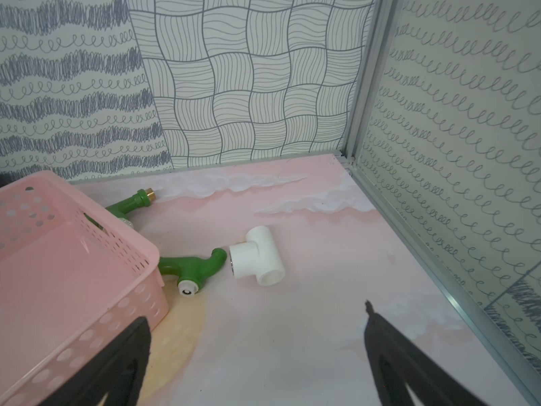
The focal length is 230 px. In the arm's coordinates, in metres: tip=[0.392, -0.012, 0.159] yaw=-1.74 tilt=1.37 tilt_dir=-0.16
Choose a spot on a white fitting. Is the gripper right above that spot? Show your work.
White fitting: pixel (255, 257)
Going straight down, the gripper lands: below the image
Offset right in the image ≈ -0.004 m
Offset up in the image ≈ 0.127 m
Image right, in the arm's axes = (cos(yaw), sin(yaw)) = (cos(-1.74), sin(-1.74)) = (-0.168, -0.986)
Image up, in the arm's axes = (-sin(yaw), cos(yaw)) = (0.986, -0.168)
Move = offset right * image right + offset up * image up = -0.004 * (-0.168, -0.986) + 0.127 * (0.986, -0.168) = (0.126, -0.017) m
New position = tip + move = (0.392, -0.012) + (0.126, -0.017) = (0.518, -0.029) m
Distance to move = sqrt(0.126^2 + (-0.017)^2) = 0.127 m
Lined up (within 0.02 m)? 0.127 >= 0.02, so no
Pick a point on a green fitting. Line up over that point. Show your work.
Green fitting: pixel (192, 269)
Going straight down, the gripper lands: below the image
Offset right in the image ≈ -0.080 m
Offset up in the image ≈ 0.121 m
Image right, in the arm's axes = (cos(yaw), sin(yaw)) = (cos(-1.74), sin(-1.74)) = (-0.168, -0.986)
Image up, in the arm's axes = (-sin(yaw), cos(yaw)) = (0.986, -0.168)
Move = offset right * image right + offset up * image up = -0.080 * (-0.168, -0.986) + 0.121 * (0.986, -0.168) = (0.133, 0.059) m
New position = tip + move = (0.392, -0.012) + (0.133, 0.059) = (0.525, 0.047) m
Distance to move = sqrt(0.133^2 + 0.059^2) = 0.145 m
Lined up before the move (within 0.02 m)? 0.145 >= 0.02, so no
